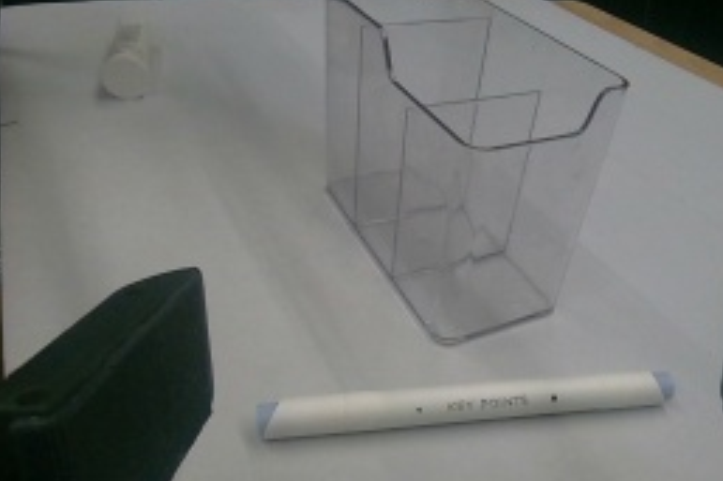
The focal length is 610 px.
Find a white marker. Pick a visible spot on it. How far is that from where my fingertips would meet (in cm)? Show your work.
Where the fingertips would meet: at (451, 291), depth: about 11.2 cm
White marker: at (358, 412), depth: about 19.7 cm
Ahead = object depth - fingertip depth = 19.7 - 11.2 = 8.5 cm
Right of the fingertips: about -2.3 cm
Down from the fingertips: about 4.4 cm
Distance = sqrt(ahead^2 + right^2 + down^2) = sqrt(8.5^2 + (-2.3)^2 + 4.4^2) = 9.8 cm
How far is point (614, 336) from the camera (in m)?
0.250
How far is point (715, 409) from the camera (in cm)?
22.4
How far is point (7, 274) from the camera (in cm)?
24.6
